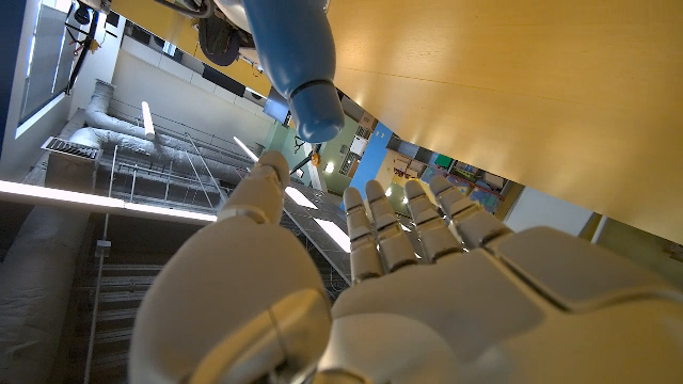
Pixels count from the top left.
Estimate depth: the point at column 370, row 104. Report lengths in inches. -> Around 45.9 in
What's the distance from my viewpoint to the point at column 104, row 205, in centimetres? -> Around 231.8 cm
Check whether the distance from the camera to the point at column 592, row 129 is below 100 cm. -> Yep
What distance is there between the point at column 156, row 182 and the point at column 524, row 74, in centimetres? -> Around 609.4 cm
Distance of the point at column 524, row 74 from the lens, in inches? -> Around 17.0 in
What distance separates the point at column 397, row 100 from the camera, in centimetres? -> Around 92.3 cm
